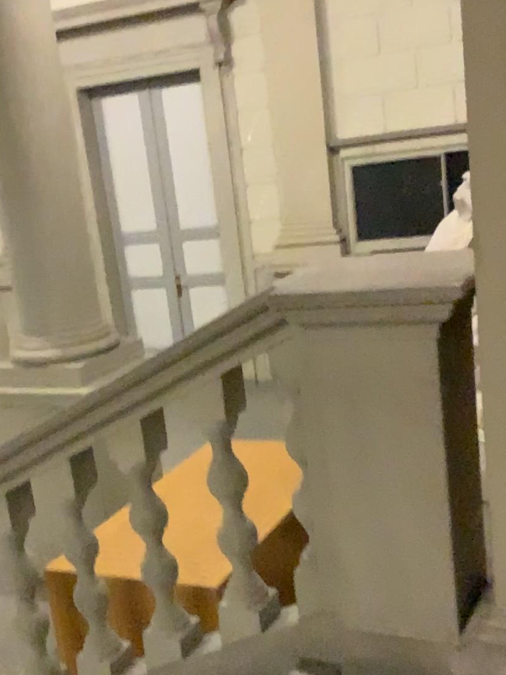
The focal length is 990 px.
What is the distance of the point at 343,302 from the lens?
2267 millimetres

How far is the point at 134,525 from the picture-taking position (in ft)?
9.21

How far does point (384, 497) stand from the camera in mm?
2351

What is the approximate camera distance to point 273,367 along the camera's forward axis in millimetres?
2441

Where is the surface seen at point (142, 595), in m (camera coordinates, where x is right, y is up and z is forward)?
(-0.41, -0.97, 3.66)

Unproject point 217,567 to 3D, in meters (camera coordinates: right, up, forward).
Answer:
(-0.14, -0.90, 3.82)

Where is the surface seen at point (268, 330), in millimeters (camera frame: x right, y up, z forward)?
(37, 17, 2422)

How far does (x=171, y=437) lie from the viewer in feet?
8.80

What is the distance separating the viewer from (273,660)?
268cm

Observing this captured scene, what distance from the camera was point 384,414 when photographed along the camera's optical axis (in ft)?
7.55

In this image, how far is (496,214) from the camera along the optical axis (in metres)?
2.00

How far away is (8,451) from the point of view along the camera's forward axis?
2.93m
